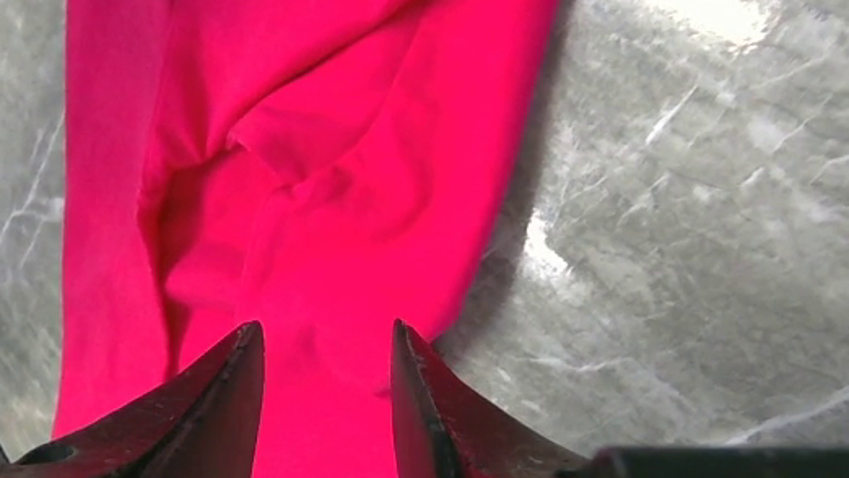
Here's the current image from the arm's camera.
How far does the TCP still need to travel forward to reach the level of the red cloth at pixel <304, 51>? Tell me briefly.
4.1 inches forward.

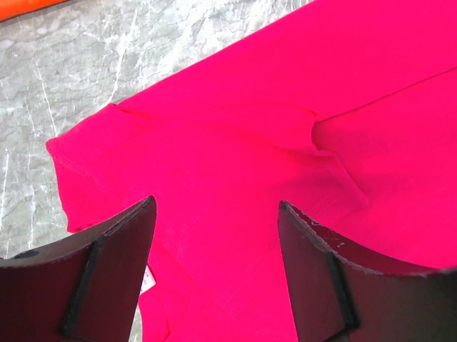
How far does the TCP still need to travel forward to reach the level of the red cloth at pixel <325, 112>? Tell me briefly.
4.0 inches forward.

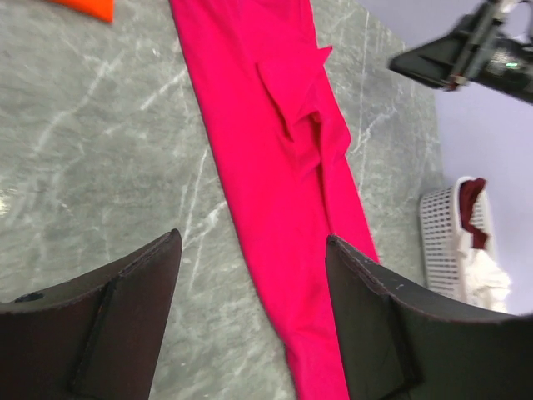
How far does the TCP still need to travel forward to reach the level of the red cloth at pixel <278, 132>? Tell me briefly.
10.2 inches forward.

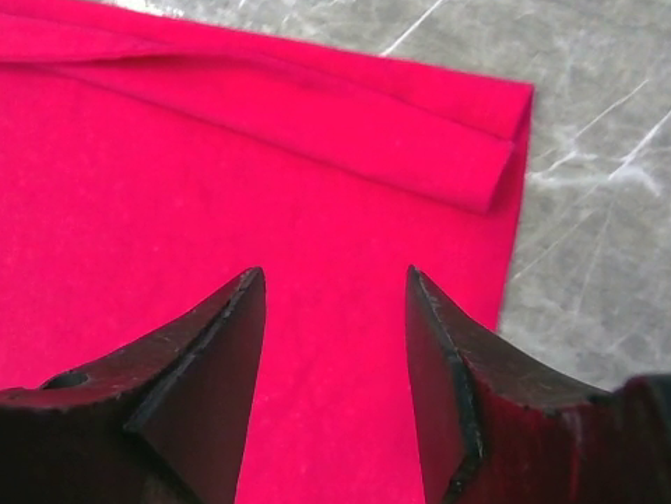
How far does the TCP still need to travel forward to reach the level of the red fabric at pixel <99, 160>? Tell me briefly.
5.0 inches forward.

